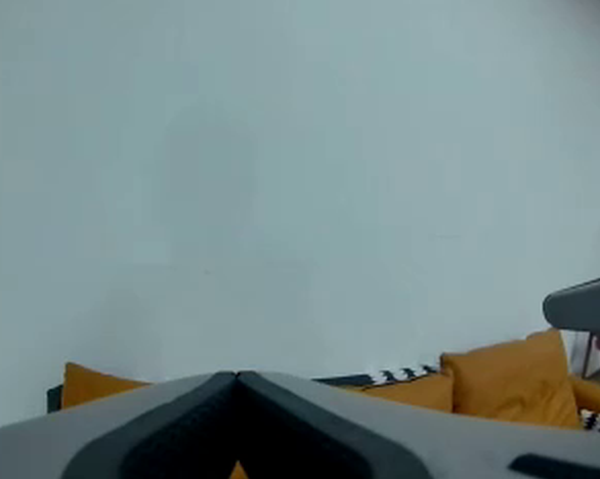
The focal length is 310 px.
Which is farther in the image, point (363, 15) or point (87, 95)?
point (363, 15)

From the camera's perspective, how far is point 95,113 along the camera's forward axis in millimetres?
571

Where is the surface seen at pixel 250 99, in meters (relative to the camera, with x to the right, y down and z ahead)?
(-0.107, -0.333, 0.687)

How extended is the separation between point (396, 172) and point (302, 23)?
46.4cm

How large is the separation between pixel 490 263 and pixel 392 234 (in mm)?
382

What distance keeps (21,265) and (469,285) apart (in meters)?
1.198

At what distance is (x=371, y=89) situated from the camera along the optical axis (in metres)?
0.788

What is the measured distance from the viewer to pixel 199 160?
657 millimetres

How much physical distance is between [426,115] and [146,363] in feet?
3.213

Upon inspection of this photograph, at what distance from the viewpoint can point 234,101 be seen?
67.5 centimetres

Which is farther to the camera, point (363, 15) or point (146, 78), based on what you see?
point (363, 15)

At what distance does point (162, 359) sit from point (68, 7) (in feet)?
3.015

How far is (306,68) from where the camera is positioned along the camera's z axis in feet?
2.388

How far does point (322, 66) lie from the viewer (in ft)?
2.434

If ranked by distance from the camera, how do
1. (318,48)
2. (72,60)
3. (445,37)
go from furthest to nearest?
(445,37)
(318,48)
(72,60)

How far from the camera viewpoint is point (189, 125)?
2.114 ft

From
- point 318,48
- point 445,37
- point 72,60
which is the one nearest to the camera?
point 72,60

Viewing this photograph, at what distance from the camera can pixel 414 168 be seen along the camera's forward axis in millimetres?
835

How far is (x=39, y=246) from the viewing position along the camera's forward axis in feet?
1.790

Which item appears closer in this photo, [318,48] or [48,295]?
[48,295]

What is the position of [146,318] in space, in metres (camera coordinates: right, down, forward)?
(-0.339, 0.184, 0.634)

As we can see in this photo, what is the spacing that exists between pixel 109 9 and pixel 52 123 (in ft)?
1.084

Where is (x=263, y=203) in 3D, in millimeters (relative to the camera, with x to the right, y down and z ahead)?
(-83, -82, 708)
